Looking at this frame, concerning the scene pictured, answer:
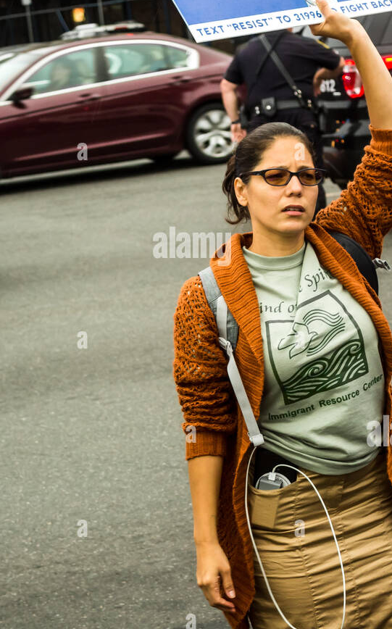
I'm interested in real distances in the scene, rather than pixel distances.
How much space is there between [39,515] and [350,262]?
2530mm

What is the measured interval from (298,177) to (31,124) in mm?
12107

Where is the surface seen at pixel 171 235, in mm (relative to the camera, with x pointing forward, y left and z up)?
(11204, 215, 693)

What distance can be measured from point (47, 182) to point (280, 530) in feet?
43.9

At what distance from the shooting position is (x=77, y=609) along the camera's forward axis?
435 cm

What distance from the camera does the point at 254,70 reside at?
28.2 ft

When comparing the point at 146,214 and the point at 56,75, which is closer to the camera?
the point at 146,214

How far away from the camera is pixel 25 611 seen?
4358mm

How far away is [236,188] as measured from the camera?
10.3 ft

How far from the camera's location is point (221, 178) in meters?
14.4

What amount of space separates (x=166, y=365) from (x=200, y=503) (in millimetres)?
4355

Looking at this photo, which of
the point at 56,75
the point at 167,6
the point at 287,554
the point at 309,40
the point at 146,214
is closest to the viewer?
the point at 287,554

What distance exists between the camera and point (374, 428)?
3.01 m

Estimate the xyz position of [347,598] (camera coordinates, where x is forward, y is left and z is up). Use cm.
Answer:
(295, -34, -65)

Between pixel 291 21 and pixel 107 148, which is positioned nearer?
pixel 291 21

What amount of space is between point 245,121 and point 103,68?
22.1 ft

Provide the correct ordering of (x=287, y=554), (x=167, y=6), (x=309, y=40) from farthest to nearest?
1. (x=167, y=6)
2. (x=309, y=40)
3. (x=287, y=554)

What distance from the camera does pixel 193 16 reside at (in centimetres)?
289

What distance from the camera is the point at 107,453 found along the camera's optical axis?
19.3 feet

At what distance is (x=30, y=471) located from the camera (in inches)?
225

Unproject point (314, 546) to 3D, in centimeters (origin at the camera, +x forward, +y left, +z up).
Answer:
(293, -27, -53)

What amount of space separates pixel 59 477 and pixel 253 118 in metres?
3.74

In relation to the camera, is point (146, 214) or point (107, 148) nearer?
point (146, 214)
